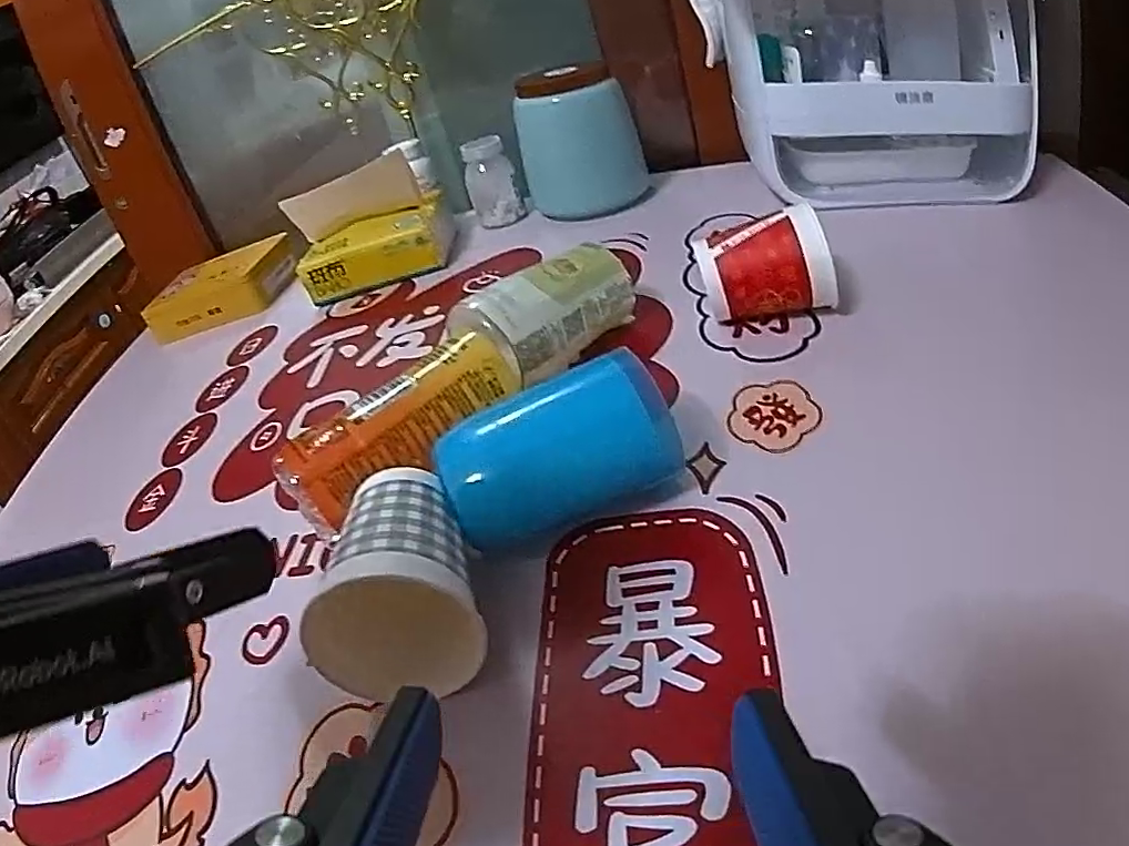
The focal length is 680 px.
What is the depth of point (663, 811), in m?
0.221
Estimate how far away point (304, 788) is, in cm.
25.5
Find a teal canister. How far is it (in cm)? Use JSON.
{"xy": [573, 124], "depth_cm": 50.7}
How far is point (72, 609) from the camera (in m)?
0.093
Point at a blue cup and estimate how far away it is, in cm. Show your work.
Position in the image: (586, 439)
Endpoints: (450, 501), (665, 404)
Span in pixels = sqrt((665 - 450)^2 + (501 - 404)^2) = 236 px
Real span: about 10.0 cm
Distance from the camera = focal length * real span / span in pixels = 680 * 10.0 / 236 = 28.8 cm
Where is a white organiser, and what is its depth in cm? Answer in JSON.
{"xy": [857, 159], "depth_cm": 45.7}
